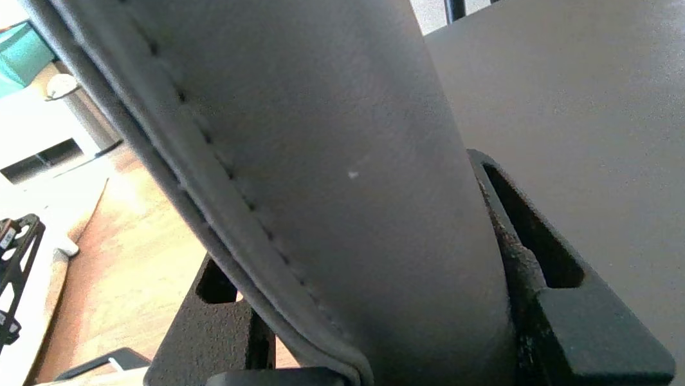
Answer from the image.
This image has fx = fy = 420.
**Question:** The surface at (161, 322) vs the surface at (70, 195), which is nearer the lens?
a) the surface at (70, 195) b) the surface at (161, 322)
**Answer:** b

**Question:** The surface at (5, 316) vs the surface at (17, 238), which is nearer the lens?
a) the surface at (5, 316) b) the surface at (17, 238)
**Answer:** a

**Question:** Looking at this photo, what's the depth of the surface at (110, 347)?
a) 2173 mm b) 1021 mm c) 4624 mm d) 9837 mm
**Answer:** b

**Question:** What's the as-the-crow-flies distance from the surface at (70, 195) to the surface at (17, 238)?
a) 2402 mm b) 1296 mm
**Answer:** b

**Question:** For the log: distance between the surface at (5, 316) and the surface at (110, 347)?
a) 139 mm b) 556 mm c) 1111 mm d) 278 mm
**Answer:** b

